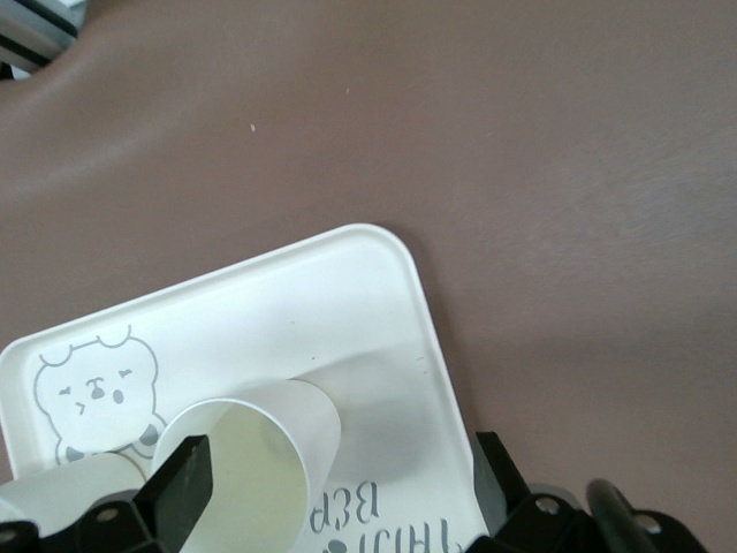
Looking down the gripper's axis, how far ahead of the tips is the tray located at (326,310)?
4.3 in

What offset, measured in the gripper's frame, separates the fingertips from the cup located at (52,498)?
Left: 6.2 in; down: 2.5 in; forward: 2.5 in

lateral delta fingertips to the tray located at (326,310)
Left: 0.6 in

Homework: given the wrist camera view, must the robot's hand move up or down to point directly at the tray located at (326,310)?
Up

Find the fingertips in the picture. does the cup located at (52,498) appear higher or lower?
Lower

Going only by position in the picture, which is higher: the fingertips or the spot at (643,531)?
The fingertips

